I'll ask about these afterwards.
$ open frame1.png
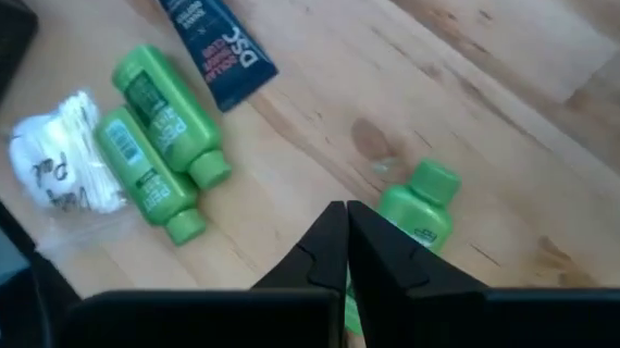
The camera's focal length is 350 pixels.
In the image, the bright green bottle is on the left.
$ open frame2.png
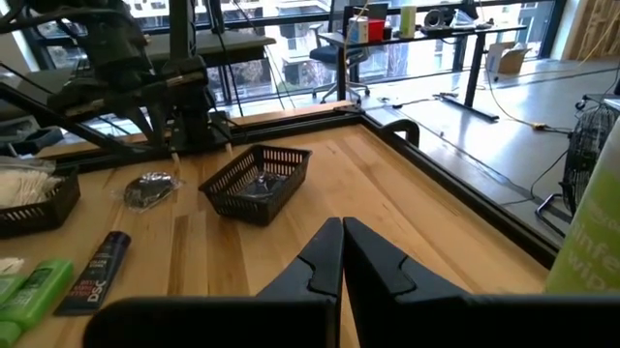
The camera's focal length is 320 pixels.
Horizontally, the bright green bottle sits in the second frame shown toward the left.
